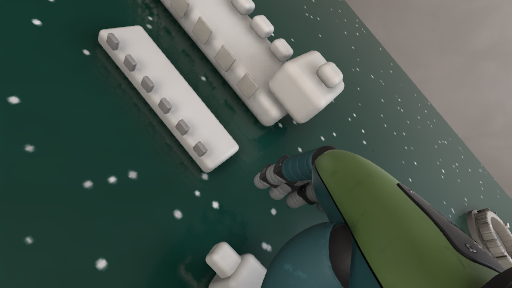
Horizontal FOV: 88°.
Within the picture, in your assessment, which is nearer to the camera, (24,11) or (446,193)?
(24,11)

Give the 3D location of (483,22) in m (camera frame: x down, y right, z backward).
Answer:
(-0.803, 1.504, -1.771)

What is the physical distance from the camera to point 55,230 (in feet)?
0.537

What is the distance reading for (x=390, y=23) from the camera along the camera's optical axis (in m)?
2.053

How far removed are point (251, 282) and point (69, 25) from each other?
0.862 feet

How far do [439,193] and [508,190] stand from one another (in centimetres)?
227.3

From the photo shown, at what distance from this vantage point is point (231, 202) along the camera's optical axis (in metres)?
0.245

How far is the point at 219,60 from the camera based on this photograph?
0.988 ft

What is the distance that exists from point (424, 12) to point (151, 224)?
2.364 metres

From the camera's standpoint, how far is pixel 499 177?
2.093 m

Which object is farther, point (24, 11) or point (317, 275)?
point (24, 11)

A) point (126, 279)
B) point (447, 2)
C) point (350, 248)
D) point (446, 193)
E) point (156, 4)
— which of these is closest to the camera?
point (350, 248)

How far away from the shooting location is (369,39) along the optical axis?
30.44 inches

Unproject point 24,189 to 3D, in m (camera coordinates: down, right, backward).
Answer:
(0.028, -0.142, -0.165)

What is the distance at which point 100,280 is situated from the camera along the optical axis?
164 millimetres

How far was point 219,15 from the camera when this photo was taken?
324mm

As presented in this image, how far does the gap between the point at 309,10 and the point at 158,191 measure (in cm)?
55.7

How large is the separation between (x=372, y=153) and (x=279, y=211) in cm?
24.9

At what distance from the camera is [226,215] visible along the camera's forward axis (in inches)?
9.26

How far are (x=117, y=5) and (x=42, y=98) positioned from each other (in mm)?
142

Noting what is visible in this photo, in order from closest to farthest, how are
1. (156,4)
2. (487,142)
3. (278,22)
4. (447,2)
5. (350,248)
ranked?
(350,248), (156,4), (278,22), (447,2), (487,142)

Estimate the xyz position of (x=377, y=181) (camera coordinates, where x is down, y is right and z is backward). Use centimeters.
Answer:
(1.4, 4.6, -10.2)

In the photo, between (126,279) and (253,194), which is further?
(253,194)
